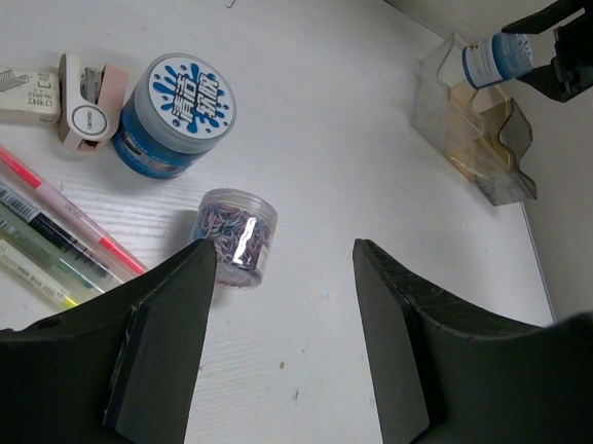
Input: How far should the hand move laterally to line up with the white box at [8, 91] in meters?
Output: Looks like 0.168 metres to the left.
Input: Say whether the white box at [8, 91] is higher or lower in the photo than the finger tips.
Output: The white box at [8, 91] is higher in the photo.
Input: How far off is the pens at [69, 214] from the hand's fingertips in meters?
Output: It measures 0.169 metres.
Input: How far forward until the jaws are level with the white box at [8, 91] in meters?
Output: 0.121 metres.
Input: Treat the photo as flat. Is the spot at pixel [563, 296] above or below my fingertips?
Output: The spot at pixel [563, 296] appears below the fingertips in the photo.
